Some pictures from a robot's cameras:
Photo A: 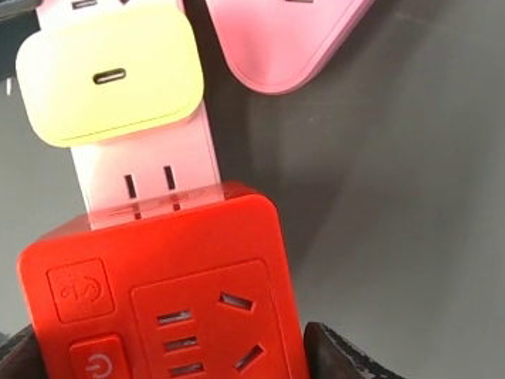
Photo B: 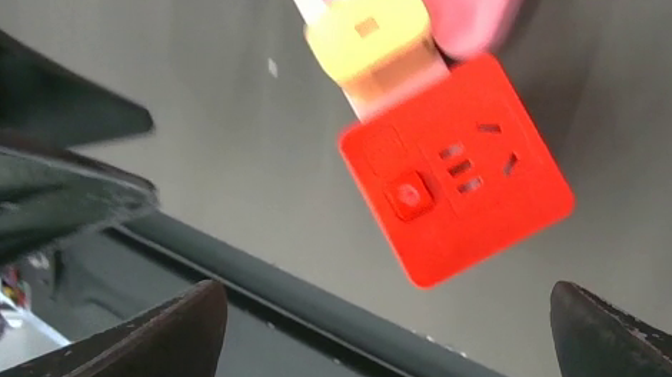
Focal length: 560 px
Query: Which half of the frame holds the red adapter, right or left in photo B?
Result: right
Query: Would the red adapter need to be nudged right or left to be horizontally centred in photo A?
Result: right
